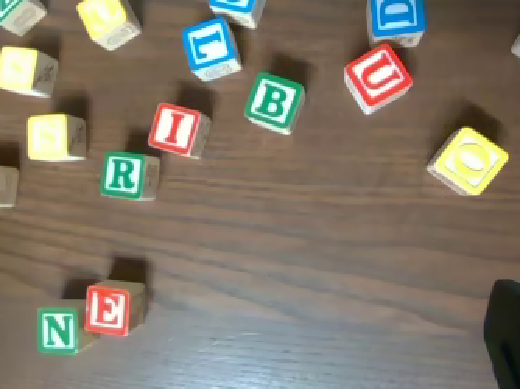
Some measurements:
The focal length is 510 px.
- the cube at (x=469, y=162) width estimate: 3.2 cm
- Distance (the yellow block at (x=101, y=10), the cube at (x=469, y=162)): 25.5 cm
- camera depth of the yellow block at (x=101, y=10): 35.1 cm
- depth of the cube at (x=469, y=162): 28.8 cm
